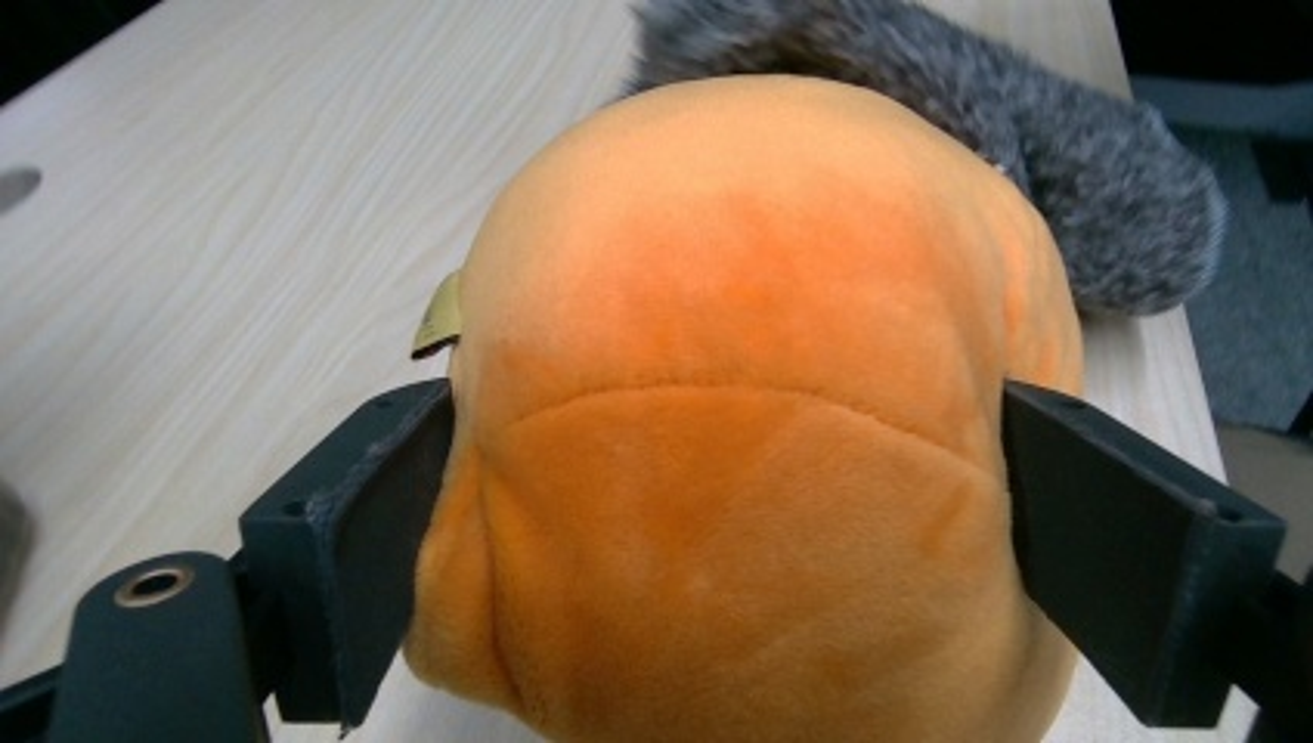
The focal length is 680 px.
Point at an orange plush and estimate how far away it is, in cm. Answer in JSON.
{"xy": [763, 283], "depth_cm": 6.9}
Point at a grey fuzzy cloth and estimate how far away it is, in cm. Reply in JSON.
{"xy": [1122, 193], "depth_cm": 16.1}
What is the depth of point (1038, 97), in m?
0.160
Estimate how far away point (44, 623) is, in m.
0.183
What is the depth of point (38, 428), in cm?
23.0
